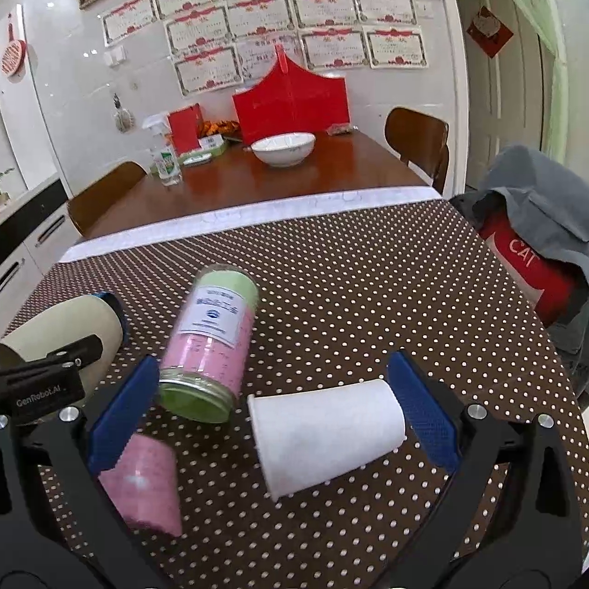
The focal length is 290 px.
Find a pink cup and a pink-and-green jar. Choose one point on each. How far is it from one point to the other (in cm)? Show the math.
Pink cup: at (147, 483), depth ≈ 13.3 cm
Pink-and-green jar: at (211, 344), depth ≈ 20.3 cm
Gap in the image plane ≈ 8.9 cm
Depth gap = 20.3 − 13.3 = 7.0 cm
Distance = √(gap in the image plane² + depth gap²) = √(8.9² + 7.0²) = 11.3 cm
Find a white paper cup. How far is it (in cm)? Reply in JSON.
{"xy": [327, 436], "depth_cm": 13.7}
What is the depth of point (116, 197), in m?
0.901
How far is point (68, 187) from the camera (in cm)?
129.9
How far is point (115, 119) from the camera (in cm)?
108.8
